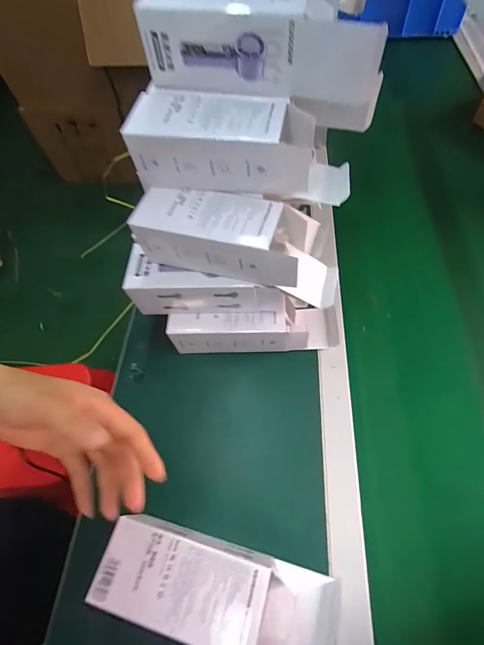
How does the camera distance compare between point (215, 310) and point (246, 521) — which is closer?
point (215, 310)

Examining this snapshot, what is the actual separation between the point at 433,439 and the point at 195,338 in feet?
1.362

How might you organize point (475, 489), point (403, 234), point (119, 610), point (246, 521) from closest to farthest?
1. point (119, 610)
2. point (475, 489)
3. point (246, 521)
4. point (403, 234)

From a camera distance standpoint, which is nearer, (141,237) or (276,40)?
(276,40)

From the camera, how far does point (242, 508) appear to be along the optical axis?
582 mm

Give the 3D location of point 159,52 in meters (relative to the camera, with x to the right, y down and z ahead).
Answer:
(-0.085, -0.278, 0.340)

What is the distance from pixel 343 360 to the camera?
499mm

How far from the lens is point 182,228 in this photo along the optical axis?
37.1 cm

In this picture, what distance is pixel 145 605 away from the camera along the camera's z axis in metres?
0.346

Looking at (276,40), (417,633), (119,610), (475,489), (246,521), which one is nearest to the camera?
(276,40)

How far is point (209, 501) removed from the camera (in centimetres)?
58.8

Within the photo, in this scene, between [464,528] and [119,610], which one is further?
[464,528]

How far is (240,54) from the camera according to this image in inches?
12.78

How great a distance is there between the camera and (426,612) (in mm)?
456

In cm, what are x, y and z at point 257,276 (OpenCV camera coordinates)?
(1.9, -5.5, 39.7)

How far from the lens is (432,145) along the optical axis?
0.719 m

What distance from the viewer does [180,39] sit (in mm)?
327

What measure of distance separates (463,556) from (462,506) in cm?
6.0

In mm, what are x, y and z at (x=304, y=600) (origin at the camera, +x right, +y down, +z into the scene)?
(68, 293, 388)

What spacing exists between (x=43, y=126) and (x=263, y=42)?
5.315ft

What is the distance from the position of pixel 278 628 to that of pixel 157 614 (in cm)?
13.1

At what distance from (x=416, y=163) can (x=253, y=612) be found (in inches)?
31.13

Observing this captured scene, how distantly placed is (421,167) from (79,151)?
147.6 cm
